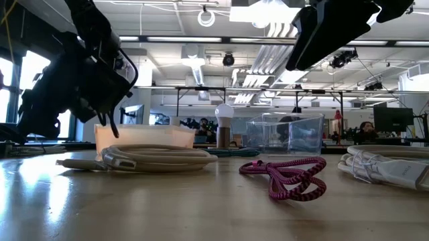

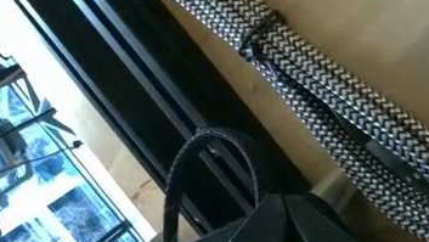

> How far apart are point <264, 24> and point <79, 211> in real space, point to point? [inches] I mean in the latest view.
113.7 inches.
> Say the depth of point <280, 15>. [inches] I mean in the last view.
5.1 inches.
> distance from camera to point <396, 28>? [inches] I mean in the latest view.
4.2 inches.
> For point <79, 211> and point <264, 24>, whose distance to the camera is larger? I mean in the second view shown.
Point <79, 211>.
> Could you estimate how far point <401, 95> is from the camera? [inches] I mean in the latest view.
4.5 inches.
